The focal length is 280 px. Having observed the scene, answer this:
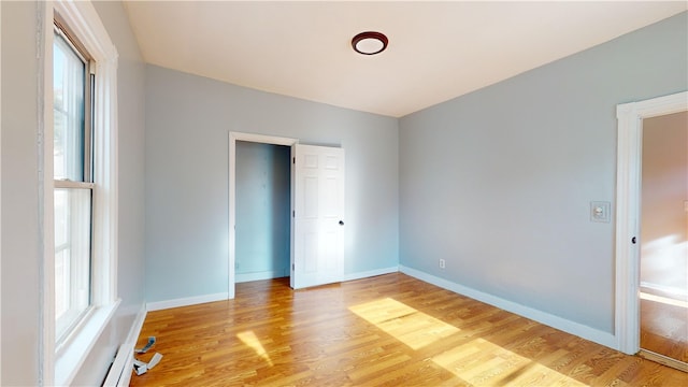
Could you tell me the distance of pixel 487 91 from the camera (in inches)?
135

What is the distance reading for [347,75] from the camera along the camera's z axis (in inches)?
126

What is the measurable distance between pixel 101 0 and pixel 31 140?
46.7 inches

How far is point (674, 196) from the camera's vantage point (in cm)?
368

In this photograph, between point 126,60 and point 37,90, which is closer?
point 37,90

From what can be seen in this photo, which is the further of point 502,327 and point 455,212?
point 455,212

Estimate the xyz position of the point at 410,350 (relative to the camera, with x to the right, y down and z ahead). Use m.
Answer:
(0.55, 1.31, 2.35)

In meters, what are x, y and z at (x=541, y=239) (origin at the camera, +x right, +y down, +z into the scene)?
(2.02, 0.47, 2.90)

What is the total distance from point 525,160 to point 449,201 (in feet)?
3.58

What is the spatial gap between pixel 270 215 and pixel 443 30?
11.1 feet

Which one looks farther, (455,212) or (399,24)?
(455,212)

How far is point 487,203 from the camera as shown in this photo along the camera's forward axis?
11.3ft

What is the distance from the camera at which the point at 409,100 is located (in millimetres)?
3977

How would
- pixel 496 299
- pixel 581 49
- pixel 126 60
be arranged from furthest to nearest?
pixel 496 299, pixel 581 49, pixel 126 60

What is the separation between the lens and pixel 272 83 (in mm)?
3426

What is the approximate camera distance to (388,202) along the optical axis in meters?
4.72

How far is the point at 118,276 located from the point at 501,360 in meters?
2.82

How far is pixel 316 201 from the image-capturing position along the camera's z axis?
399 centimetres

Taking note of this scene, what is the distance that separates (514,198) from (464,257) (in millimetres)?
990

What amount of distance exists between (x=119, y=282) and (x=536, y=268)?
11.9 ft

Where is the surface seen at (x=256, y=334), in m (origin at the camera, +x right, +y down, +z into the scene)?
(-0.80, 1.29, 2.57)

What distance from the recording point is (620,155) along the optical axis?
7.68 feet

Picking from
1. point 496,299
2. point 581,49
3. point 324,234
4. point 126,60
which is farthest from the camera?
point 324,234
